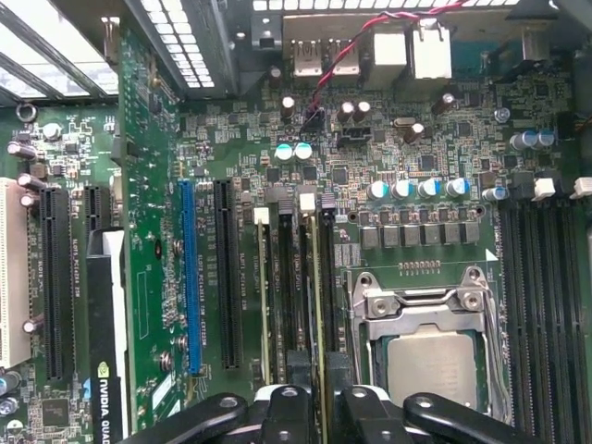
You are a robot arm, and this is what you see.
Operator: Quick check: how far is the surface at <452, 208> from the surface at <542, 425>? A rough figure will do.
Robot: 118 mm
Operator: Depth of the surface at <522, 191> from the viewer? A rough figure will do.
Robot: 170 mm
Operator: camera to the surface at <452, 208> distance pls
A rough figure will do.
Robot: 187 mm
Operator: Which is farther away in this picture, the surface at <587, 73> or the surface at <106, 294>?
Robot: The surface at <587, 73>
Operator: How much distance separates the camera from the surface at <67, 243>? A rough figure will do.
Robot: 177 mm
Operator: Camera distance of the surface at <542, 425>? A rough figure will do.
Robot: 183 mm
